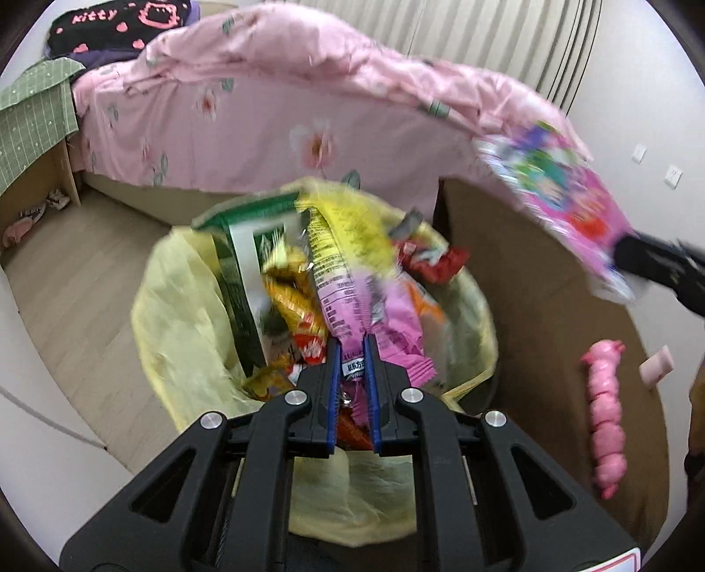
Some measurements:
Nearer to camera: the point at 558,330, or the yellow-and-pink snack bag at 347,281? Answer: Closer: the yellow-and-pink snack bag at 347,281
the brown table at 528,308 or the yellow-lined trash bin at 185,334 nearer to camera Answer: It looks like the yellow-lined trash bin is nearer.
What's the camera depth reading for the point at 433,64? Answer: The depth is 37.9 cm.
